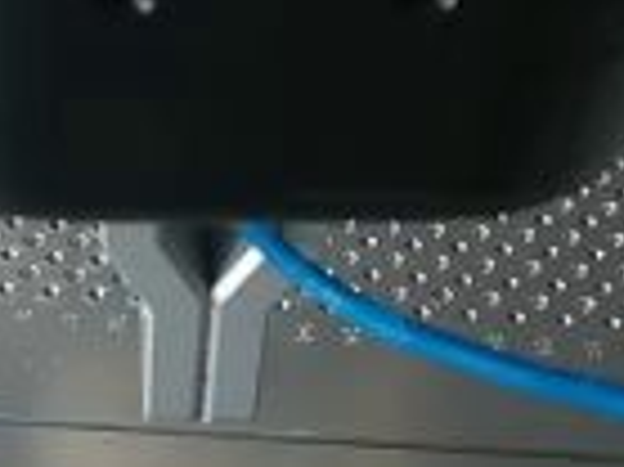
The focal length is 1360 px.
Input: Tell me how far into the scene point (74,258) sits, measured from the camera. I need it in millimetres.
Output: Roughly 593 mm from the viewpoint.
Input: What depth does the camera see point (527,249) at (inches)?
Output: Its depth is about 24.9 in.
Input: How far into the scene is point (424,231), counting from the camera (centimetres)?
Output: 63.2 cm, roughly.
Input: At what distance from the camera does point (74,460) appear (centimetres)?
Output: The depth is 51.8 cm.
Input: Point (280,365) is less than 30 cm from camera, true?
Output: no
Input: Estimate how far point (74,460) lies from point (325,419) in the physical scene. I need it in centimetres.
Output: roughly 10.3 cm
